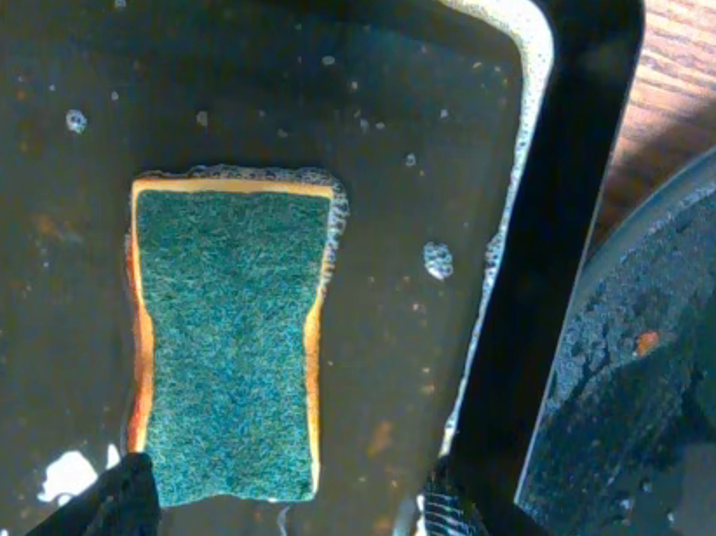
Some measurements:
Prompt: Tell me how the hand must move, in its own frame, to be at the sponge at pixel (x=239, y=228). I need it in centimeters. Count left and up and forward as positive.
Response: (+1.3, +2.1, +6.8)

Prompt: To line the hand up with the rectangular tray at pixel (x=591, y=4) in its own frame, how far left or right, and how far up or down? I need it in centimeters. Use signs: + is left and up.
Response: (-8.6, +7.4)

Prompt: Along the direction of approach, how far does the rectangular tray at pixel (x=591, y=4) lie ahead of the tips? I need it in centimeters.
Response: 10.8

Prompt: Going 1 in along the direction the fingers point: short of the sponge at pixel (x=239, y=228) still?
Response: Yes.

